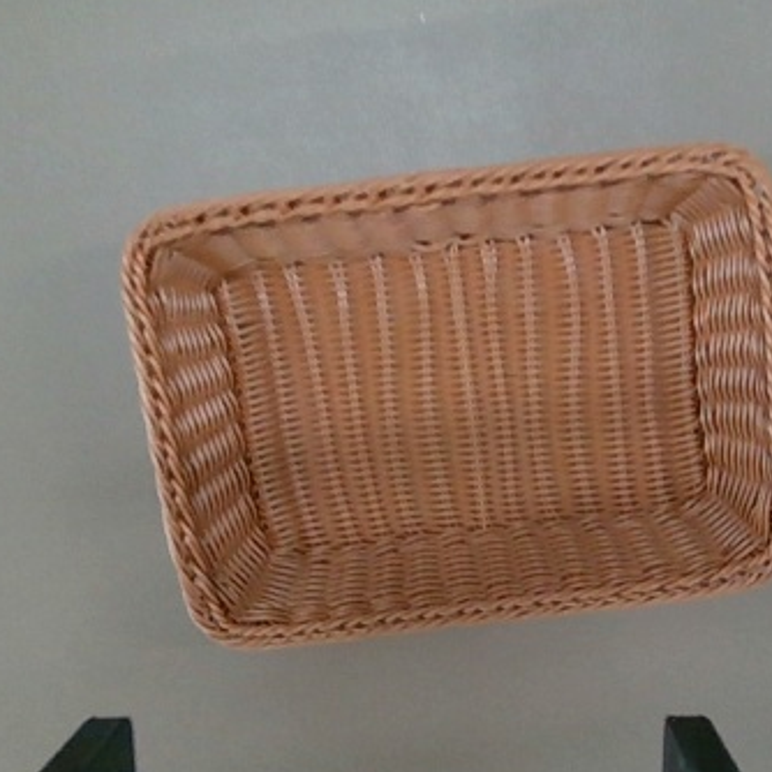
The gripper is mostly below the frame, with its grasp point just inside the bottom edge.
What's the straight-line gap from fingertip to the brown basket at pixel (474, 394)? Round it. 37 centimeters
